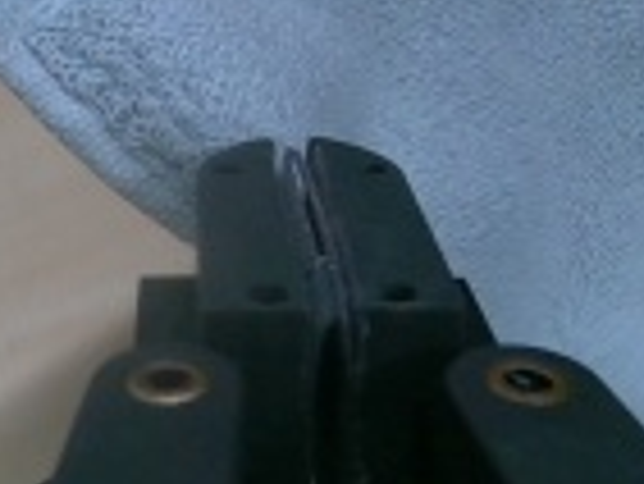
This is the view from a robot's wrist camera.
- the point at x=143, y=130 camera depth: 124 millimeters
- the point at x=335, y=93 camera depth: 164 millimeters
- the point at x=605, y=61 camera depth: 211 millimeters
- the point at x=194, y=468 camera depth: 64 millimeters
- the point at x=6, y=335 camera depth: 222 millimeters
- the point at x=536, y=47 camera depth: 200 millimeters
- the point at x=513, y=458 camera depth: 67 millimeters
